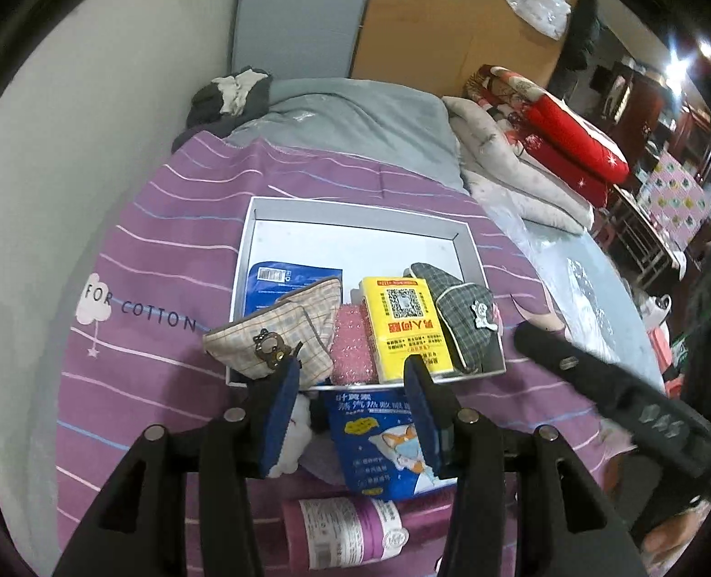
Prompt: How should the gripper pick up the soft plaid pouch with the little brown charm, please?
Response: Grip its fabric body gently and avoid pulling on the charm.

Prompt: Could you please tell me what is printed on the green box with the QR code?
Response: That box is yellow, with red Chinese characters.

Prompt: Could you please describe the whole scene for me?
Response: A shallow open container holding several small items rests on a striped bed cover, with more items lying just in front of it. Black gripper fingers reach in from the bottom of the view. Folded bedding is piled towards the back, and a cluttered room is visible on the right.

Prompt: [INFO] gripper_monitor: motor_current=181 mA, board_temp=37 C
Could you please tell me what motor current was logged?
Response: 181 mA

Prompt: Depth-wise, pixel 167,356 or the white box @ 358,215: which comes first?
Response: pixel 167,356

